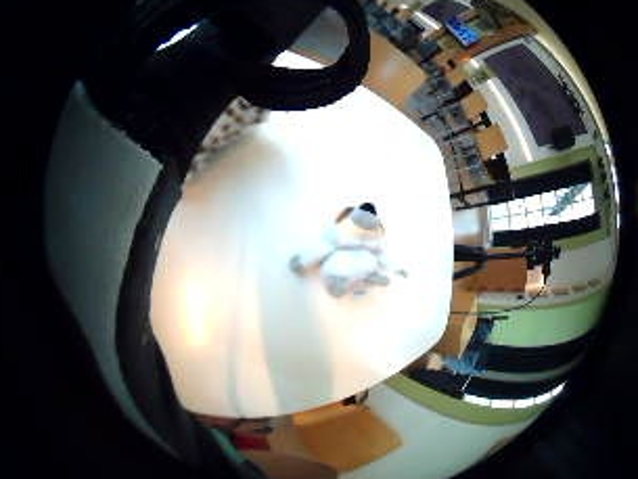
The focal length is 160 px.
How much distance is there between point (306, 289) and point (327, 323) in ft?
0.231

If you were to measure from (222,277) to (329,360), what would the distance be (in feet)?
0.732

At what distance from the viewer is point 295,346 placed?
8.49 inches

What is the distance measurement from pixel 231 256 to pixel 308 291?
0.120 meters

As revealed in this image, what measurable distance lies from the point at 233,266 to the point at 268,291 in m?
0.059

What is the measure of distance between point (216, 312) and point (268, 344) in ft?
0.284

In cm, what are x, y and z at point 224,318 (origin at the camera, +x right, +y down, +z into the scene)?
(-12.7, 10.8, 18.0)

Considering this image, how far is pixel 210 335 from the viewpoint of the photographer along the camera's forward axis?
0.169 m

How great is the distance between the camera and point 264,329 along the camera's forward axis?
200 millimetres

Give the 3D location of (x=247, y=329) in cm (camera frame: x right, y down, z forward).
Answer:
(-9.9, 12.5, 19.1)

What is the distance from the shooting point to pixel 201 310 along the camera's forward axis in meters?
0.168

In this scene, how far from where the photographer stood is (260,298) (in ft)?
0.662

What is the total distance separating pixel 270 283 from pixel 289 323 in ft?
0.222

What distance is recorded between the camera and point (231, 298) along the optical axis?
0.610ft

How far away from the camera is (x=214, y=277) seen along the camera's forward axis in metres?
0.179

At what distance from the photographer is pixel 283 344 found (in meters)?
0.208

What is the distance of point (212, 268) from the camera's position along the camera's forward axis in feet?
0.585

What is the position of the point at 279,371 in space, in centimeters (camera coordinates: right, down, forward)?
(-6.5, 21.0, 20.0)
